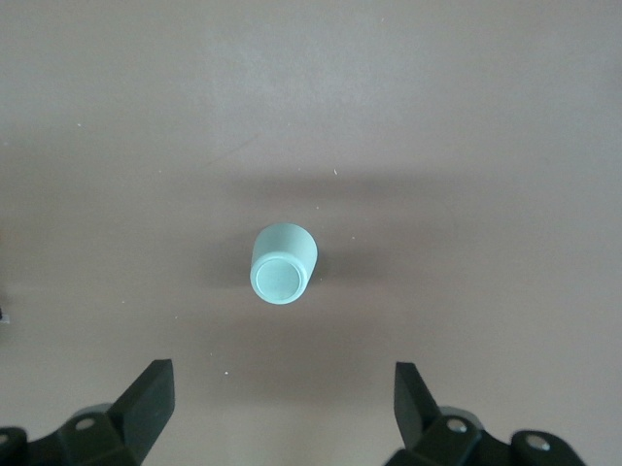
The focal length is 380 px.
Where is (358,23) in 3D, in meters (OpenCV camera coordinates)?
(0.045, -0.213, 0.376)

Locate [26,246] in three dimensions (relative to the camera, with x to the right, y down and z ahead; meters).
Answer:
(-0.343, 0.014, 0.445)

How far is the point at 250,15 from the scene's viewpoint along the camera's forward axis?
0.375 metres

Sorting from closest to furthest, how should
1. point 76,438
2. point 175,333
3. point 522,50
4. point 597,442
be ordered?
point 76,438 → point 522,50 → point 175,333 → point 597,442

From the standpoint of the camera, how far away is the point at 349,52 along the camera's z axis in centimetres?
38.4

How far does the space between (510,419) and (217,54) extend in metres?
0.589

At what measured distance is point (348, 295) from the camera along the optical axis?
18.15 inches

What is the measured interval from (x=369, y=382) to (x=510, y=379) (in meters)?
0.186

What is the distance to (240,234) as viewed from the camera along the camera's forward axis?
44.0cm

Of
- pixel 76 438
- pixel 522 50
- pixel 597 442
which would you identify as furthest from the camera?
pixel 597 442

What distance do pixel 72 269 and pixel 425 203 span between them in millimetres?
428

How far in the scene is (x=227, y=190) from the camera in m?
0.426

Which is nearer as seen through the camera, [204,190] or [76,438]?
[76,438]

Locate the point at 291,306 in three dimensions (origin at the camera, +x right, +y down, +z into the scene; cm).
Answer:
(-2.8, 8.9, 46.5)

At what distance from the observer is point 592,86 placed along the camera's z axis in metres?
0.391

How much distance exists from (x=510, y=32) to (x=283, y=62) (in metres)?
0.233

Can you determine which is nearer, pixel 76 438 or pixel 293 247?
pixel 76 438

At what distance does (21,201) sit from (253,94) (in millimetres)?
296

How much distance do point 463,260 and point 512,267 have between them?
6.1 centimetres

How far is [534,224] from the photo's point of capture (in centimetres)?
43.3

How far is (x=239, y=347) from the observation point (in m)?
0.483

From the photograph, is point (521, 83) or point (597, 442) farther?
point (597, 442)

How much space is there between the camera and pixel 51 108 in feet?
1.316
